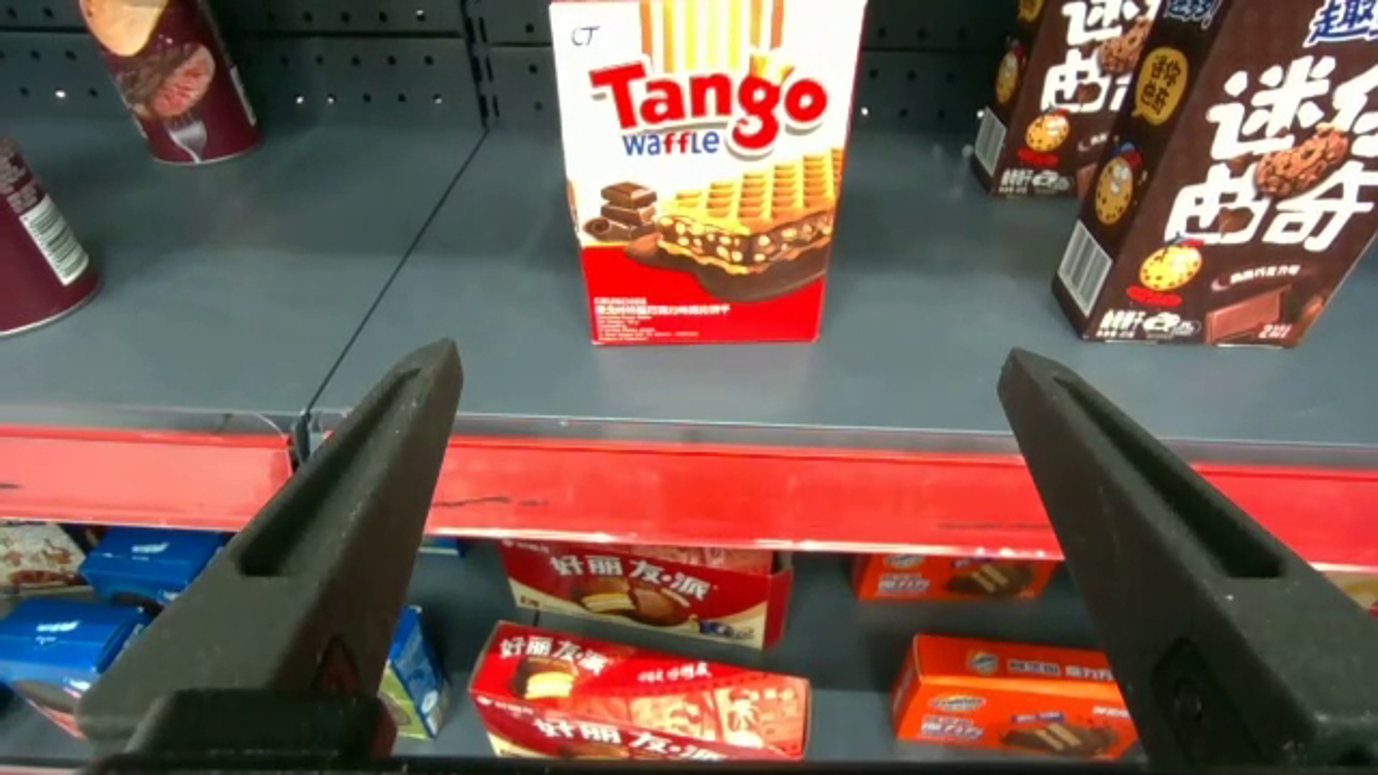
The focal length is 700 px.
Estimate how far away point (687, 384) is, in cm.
26.7
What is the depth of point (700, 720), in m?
0.46
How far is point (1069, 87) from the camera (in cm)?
33.5
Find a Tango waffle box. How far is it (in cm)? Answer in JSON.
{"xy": [705, 82], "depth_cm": 22.2}
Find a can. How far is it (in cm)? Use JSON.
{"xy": [179, 85], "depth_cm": 39.3}
